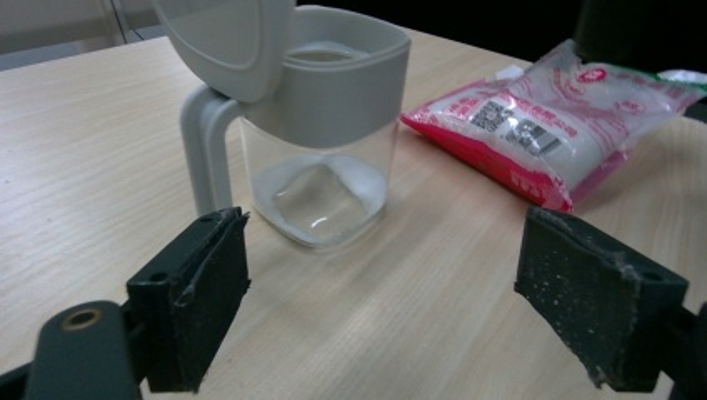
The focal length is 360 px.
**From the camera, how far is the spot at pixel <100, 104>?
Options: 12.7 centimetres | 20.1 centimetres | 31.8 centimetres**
31.8 centimetres

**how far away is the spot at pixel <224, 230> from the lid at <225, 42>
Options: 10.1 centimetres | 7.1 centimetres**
7.1 centimetres

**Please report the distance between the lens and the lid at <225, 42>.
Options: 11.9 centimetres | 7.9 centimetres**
11.9 centimetres

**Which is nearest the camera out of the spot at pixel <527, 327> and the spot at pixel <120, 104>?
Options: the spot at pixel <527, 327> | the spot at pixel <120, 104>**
the spot at pixel <527, 327>

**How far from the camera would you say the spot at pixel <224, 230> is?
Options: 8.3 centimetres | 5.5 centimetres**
8.3 centimetres

